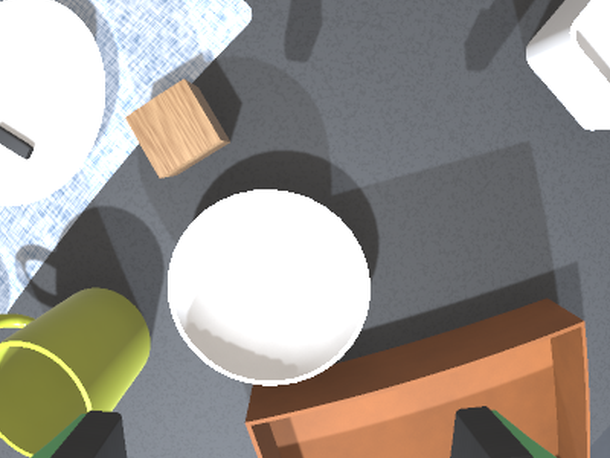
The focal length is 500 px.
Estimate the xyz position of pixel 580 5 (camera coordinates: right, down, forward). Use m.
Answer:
(0.177, -0.141, 0.266)

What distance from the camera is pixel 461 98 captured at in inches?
12.75

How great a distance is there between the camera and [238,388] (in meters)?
0.35

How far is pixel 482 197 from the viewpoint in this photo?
13.15 inches

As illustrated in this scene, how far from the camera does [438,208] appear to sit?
335 mm

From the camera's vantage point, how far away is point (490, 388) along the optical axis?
0.35 m

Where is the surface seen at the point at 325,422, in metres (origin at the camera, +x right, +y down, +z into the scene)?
(0.016, 0.143, 0.354)

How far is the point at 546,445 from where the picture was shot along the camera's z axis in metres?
0.36

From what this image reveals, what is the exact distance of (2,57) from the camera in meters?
0.31

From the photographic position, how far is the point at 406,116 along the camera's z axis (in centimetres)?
32.5
